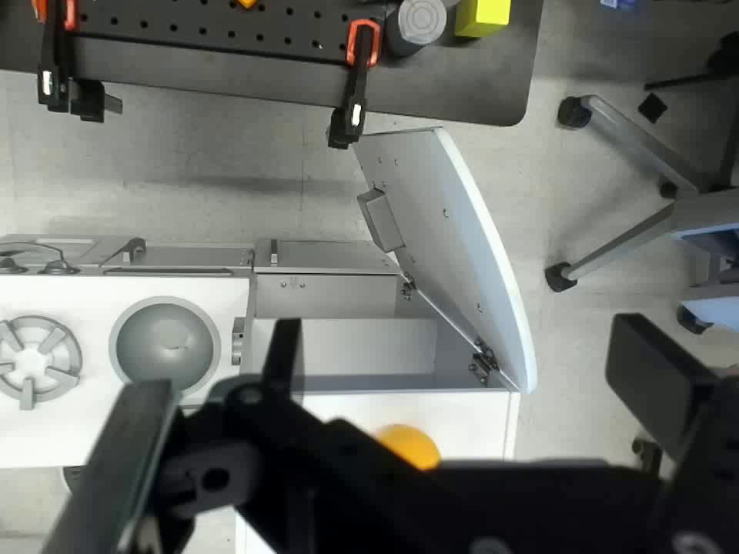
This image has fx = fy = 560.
- quick check: the point at (x=28, y=180) or the clamp at (x=357, y=93) closer to cam?
- It looks like the clamp at (x=357, y=93) is nearer.
- Work out whether the point at (x=505, y=145) or the point at (x=249, y=390) is the more distant one.
- The point at (x=505, y=145) lies farther out.
- Given the point at (x=38, y=143) and the point at (x=327, y=328), return the one closer to the camera.
- The point at (x=327, y=328), I think.
